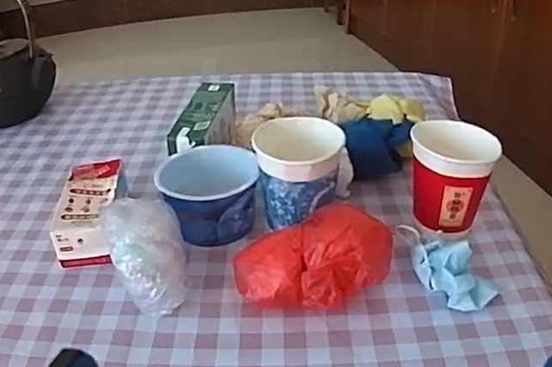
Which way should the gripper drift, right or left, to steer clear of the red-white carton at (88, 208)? right
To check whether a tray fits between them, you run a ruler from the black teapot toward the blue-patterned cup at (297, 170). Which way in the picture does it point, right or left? right
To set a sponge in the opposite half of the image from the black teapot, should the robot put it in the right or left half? right
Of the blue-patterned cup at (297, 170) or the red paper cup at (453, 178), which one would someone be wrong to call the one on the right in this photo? the blue-patterned cup
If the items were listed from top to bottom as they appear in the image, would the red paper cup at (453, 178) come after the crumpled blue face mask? no
